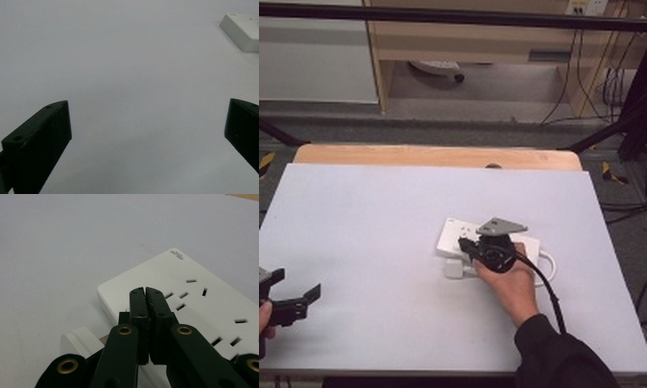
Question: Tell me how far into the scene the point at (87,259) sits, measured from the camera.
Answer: Somewhere near 20.5cm.

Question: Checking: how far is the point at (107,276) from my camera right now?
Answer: I'd say 18.4cm.

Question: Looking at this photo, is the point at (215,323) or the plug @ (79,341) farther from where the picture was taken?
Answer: Probably the point at (215,323).

